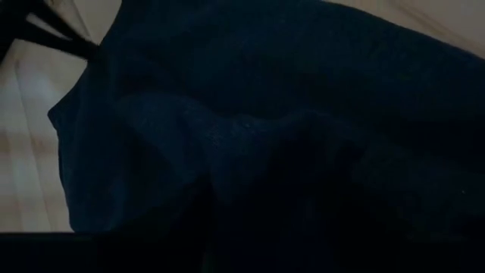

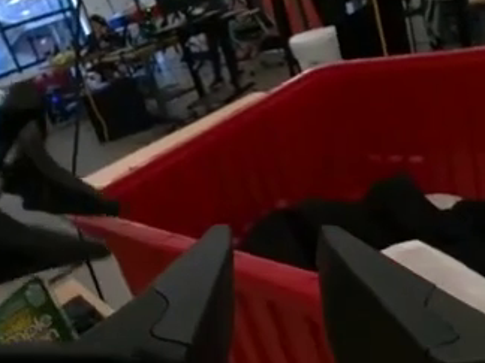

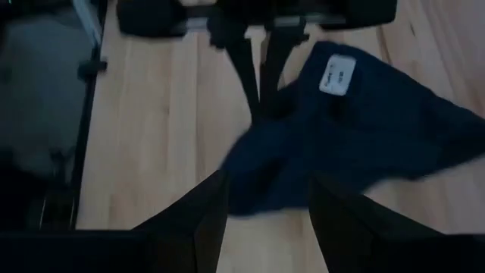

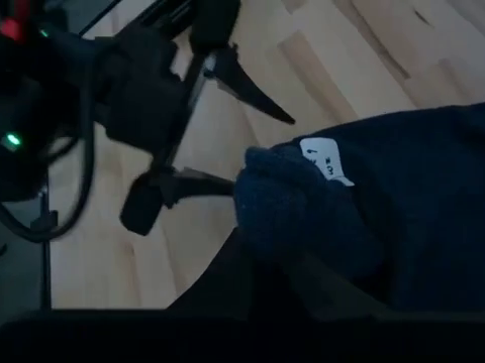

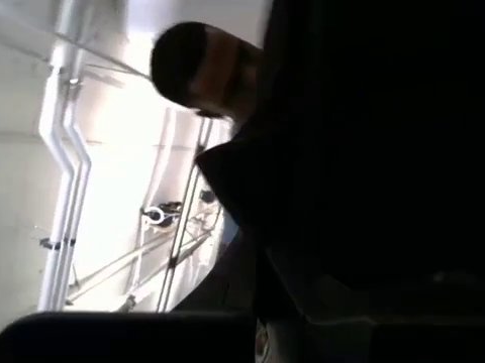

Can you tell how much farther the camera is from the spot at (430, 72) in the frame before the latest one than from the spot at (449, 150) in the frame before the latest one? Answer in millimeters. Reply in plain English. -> The camera's distance to the spot at (430, 72) in the frame before the latest one is greater than its distance to the spot at (449, 150) in the frame before the latest one by 37mm.
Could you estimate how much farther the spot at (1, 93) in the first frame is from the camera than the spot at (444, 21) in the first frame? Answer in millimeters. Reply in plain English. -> Taking the spot at (444, 21) in the first frame as the reference, the spot at (1, 93) in the first frame is farther away by 235mm.
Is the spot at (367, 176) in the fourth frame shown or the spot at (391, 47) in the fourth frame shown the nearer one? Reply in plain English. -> Comparing the spot at (367, 176) in the fourth frame shown with the spot at (391, 47) in the fourth frame shown, the nearer to the camera is the spot at (367, 176) in the fourth frame shown.
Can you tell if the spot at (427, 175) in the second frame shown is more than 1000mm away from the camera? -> No.
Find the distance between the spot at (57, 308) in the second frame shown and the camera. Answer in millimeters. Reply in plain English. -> The image puts the spot at (57, 308) in the second frame shown at a depth of 584mm.
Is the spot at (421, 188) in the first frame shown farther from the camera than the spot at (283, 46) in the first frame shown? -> No.
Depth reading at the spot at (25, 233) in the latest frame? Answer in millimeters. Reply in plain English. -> The range from the camera to the spot at (25, 233) in the latest frame is 1644mm.
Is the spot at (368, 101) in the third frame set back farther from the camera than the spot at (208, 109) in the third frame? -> No.
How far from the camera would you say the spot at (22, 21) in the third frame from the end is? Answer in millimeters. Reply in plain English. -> From the lens, the spot at (22, 21) in the third frame from the end is about 535mm away.
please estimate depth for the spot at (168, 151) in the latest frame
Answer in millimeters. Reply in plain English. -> The spot at (168, 151) in the latest frame appears at a camera distance of 2411mm.
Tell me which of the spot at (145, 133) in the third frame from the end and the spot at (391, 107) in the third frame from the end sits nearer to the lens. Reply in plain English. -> Of the spot at (145, 133) in the third frame from the end and the spot at (391, 107) in the third frame from the end, the shallower in depth is the spot at (391, 107) in the third frame from the end.
